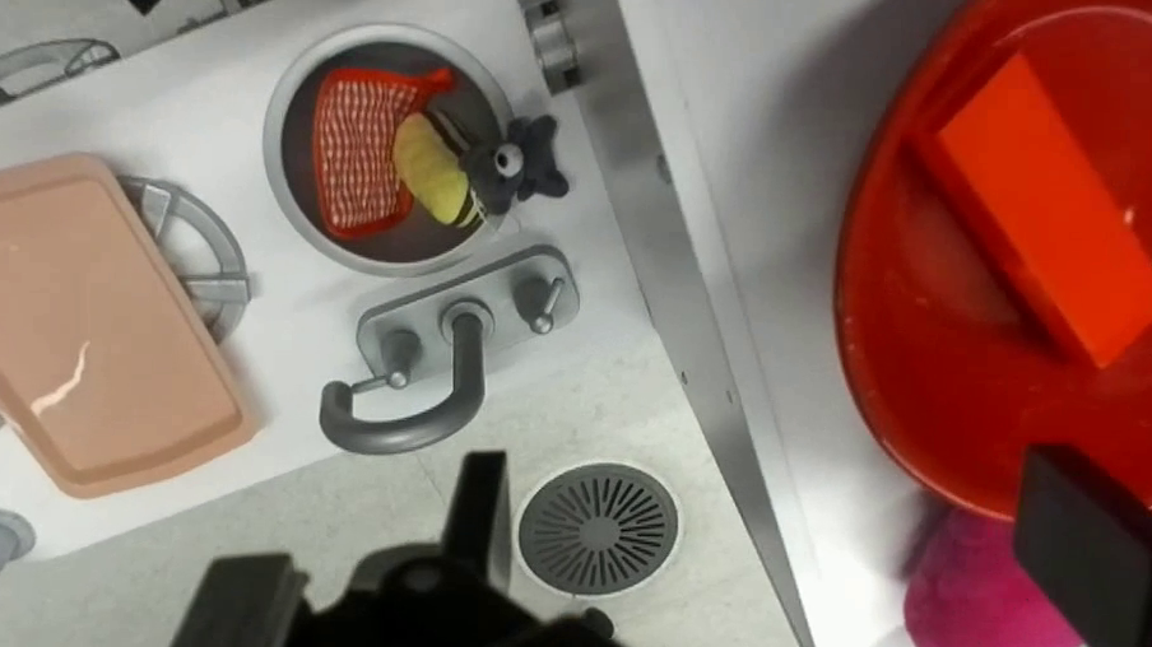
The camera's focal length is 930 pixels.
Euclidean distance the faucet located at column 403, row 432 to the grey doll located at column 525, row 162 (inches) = 7.7
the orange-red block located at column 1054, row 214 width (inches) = 1.2
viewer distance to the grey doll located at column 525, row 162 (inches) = 23.6
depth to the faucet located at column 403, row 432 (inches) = 20.5
